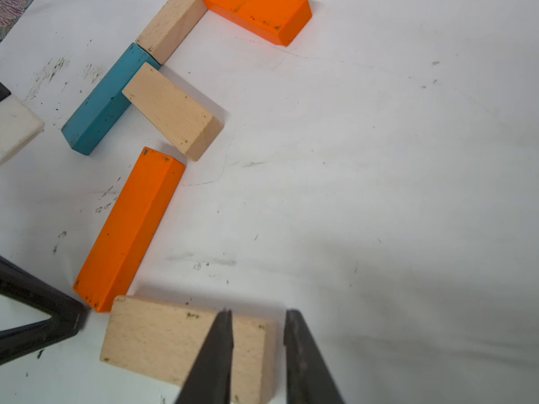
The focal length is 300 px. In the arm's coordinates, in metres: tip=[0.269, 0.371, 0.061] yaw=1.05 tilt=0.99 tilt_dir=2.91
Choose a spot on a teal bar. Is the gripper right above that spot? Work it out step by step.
Teal bar: pixel (107, 102)
Spot straight below the gripper: (297, 329)
Gap right in the picture ≈ -0.134 m
Gap up in the picture ≈ 0.139 m
Picture right, in the arm's axes = (cos(yaw), sin(yaw)) = (cos(1.05), sin(1.05)) = (0.498, 0.867)
Picture up, in the arm's axes = (-sin(yaw), cos(yaw)) = (-0.867, 0.498)
Move = gap right · picture right + gap up · picture up = -0.134 · (0.498, 0.867) + 0.139 · (-0.867, 0.498) = (-0.187, -0.047) m
Target = tip + move = (0.269, 0.371) + (-0.187, -0.047) = (0.082, 0.324) m
Distance to move = √((-0.187)² + (-0.047)²) = 0.193 m
Lined up (within 0.02 m)? 0.193 ≥ 0.02, so no
